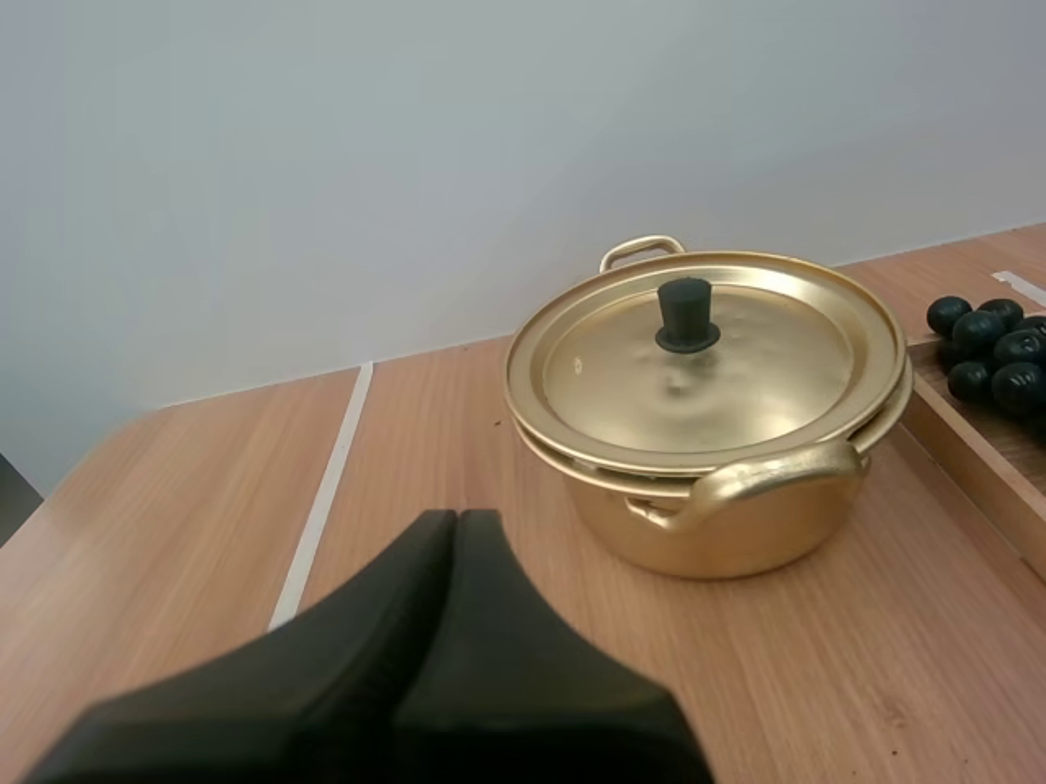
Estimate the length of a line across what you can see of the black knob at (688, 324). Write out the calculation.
True size ≈ 3.3 cm
Edges: (688, 276), (688, 353)
Size in the image = 353 − 276 = 77 px
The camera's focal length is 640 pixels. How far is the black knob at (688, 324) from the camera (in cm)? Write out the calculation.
Distance from the camera = focal length × true size ÷ size in the image = 640 × 3.3 ÷ 77 = 27.4 cm
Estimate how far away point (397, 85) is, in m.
0.399
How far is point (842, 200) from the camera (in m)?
0.455
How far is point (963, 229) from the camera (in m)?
0.468
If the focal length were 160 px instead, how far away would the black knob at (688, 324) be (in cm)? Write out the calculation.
Distance from the camera = focal length × true size ÷ size in the image = 160 × 3.3 ÷ 77 = 6.9 cm
